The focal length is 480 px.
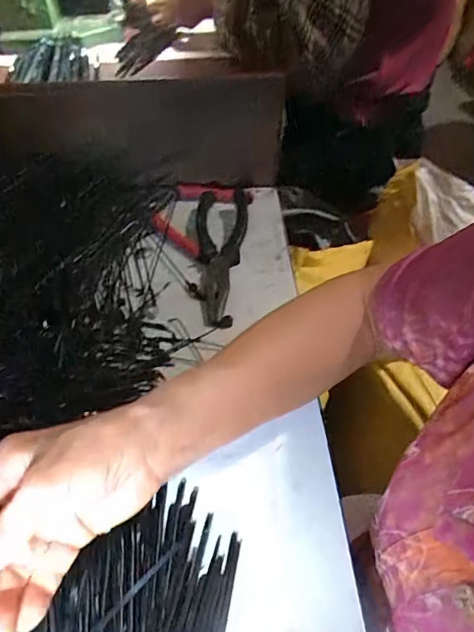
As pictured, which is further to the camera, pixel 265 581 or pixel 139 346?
pixel 139 346

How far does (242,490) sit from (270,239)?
27.5 centimetres

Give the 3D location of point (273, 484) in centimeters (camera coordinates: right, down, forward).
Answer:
(2.5, 11.8, 32.7)

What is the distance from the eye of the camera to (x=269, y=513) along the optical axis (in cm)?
31.5

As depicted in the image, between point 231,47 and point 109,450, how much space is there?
0.78m

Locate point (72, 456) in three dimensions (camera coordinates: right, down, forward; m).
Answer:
(-0.079, 0.068, 0.223)

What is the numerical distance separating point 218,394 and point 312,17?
60.5 centimetres

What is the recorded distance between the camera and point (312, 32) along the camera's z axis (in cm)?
69.6

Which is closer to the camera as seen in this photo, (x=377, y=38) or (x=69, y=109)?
(x=69, y=109)

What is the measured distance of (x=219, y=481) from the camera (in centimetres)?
32.8

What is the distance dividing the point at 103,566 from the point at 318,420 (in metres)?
0.18

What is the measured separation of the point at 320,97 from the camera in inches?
30.30

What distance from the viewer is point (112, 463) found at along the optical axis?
23.0cm

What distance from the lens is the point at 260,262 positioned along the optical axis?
48.7 cm

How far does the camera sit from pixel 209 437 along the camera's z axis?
0.918 ft

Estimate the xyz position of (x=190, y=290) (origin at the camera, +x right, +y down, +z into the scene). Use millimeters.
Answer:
(-44, -22, 459)

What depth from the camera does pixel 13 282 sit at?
0.41m

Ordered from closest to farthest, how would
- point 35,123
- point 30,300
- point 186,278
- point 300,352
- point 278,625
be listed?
point 278,625 < point 300,352 < point 30,300 < point 186,278 < point 35,123

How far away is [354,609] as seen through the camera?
27.1 centimetres

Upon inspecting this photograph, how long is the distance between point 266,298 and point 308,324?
0.13 m

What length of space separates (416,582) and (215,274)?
306 millimetres

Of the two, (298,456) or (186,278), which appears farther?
(186,278)

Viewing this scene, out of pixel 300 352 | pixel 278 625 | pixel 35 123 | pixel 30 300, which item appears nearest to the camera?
pixel 278 625
